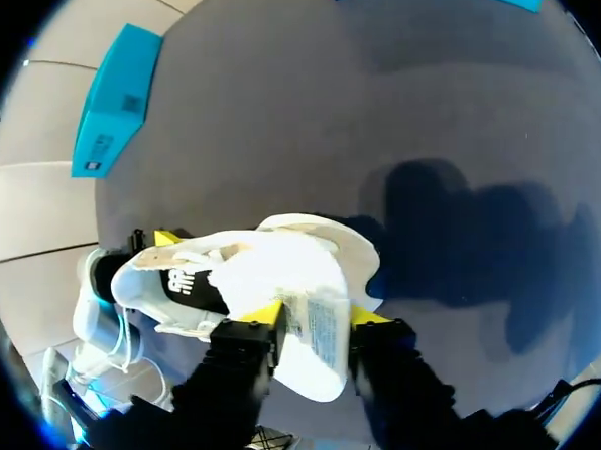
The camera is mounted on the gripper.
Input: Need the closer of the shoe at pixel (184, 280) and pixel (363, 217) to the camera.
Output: Of the shoe at pixel (184, 280) and pixel (363, 217), the one in front from the camera's view is pixel (363, 217).
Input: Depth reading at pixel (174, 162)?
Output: Pixel (174, 162) has a depth from the camera of 266 millimeters.
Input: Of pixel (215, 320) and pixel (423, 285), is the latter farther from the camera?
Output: No.
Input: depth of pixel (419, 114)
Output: The camera sees pixel (419, 114) at a depth of 140 millimeters.
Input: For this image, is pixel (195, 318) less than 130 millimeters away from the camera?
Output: No.
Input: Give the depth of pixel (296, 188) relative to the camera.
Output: The range from the camera to pixel (296, 188) is 192 millimeters.
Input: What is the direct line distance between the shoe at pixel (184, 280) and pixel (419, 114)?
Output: Pixel (419, 114) lies at a distance from the shoe at pixel (184, 280) of about 296 millimeters.
